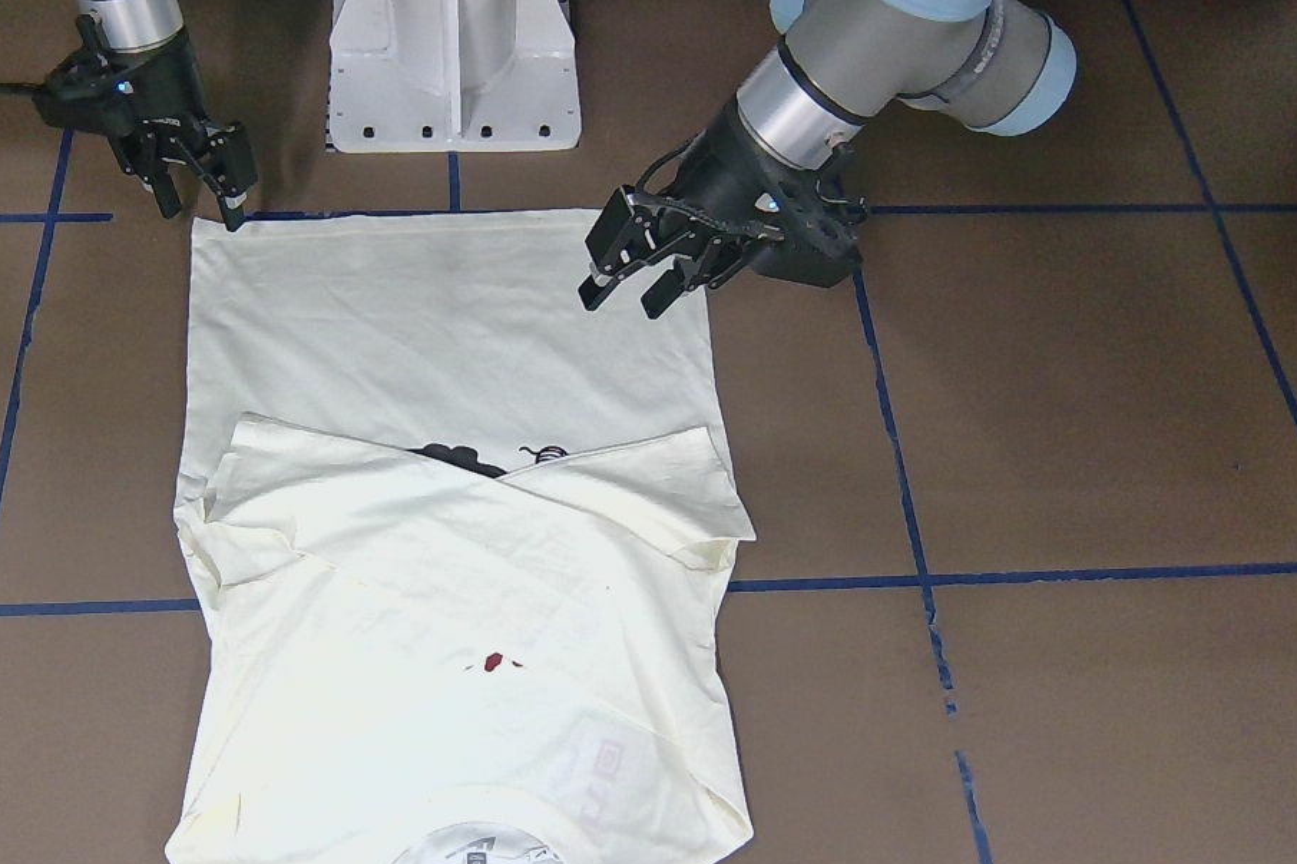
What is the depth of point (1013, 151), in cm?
106.9
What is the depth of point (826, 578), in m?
0.854
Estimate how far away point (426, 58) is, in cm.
101.7
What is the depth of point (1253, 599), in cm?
86.2
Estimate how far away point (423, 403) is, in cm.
90.6
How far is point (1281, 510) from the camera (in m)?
0.901
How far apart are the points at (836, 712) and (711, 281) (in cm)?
36.4
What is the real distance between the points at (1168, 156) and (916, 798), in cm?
77.4
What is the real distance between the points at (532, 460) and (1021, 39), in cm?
48.2
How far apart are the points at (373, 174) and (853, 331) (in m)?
0.509
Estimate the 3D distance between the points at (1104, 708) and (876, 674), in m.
0.190
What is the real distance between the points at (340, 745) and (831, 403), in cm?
53.7
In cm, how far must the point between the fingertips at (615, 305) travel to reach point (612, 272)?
6.0
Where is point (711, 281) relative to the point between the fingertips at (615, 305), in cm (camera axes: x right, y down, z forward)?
7.2, -1.7, -1.2
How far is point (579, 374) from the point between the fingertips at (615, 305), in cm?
16.6
